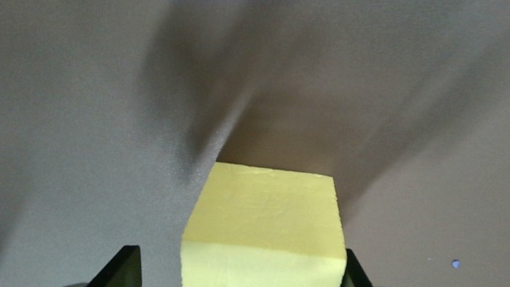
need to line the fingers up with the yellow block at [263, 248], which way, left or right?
Right.
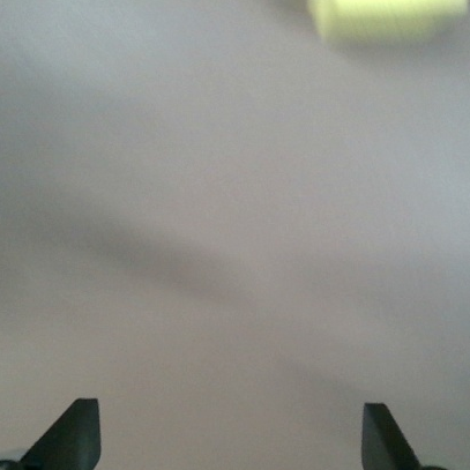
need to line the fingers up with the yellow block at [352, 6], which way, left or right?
Right.
